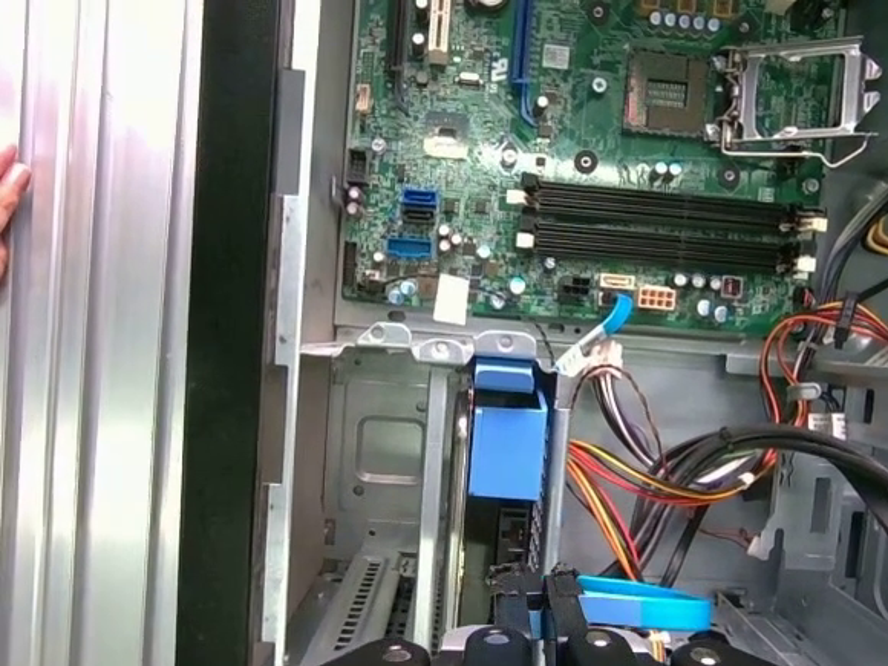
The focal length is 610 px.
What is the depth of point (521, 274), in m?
0.313
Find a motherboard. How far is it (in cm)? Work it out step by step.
Position in the image: (536, 156)
Edges: (349, 136), (822, 170)
Size in the image = √((822 − 349)² + (170 − 136)²) = 474 px
True size ≈ 24.8 cm
Distance from the camera = focal length × true size ÷ size in the image = 610 × 24.8 ÷ 474 = 31.9 cm
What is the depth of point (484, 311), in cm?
31.5
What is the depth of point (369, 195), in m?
0.308
